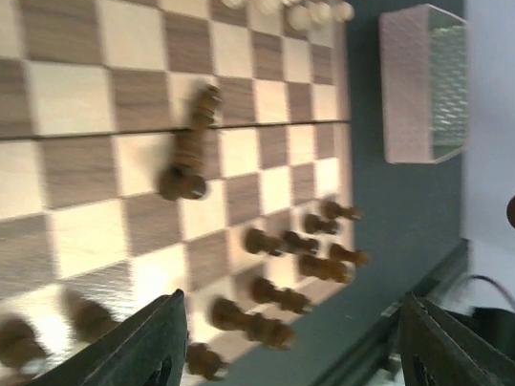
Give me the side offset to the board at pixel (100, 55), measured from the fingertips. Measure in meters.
0.085m to the left
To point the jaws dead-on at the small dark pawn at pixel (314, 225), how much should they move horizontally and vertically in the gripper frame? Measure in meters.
0.014m to the right, 0.075m down
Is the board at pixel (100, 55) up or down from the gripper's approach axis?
up
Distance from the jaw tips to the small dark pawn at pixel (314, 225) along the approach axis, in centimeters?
about 16.7cm
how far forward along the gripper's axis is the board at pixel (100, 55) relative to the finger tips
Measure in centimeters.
about 9.6cm
